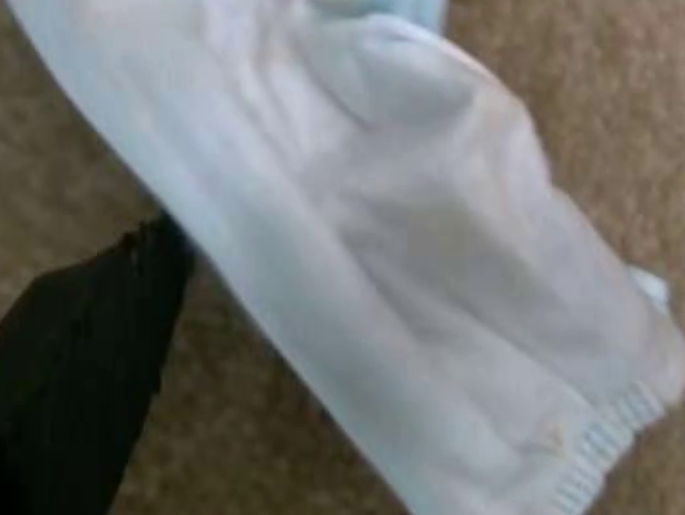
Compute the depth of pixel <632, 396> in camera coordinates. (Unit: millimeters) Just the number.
127
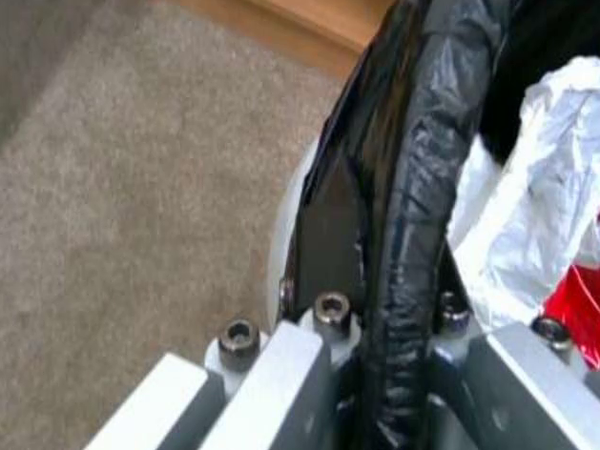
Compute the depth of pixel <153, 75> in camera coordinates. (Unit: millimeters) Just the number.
632
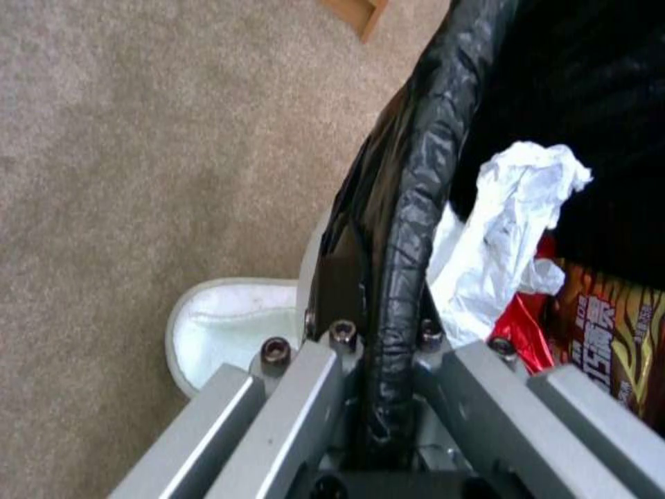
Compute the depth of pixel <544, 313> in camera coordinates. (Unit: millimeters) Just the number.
210
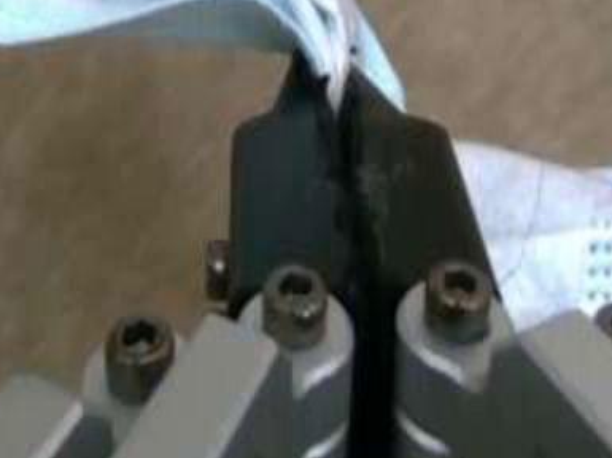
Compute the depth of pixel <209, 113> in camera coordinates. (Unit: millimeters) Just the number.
220
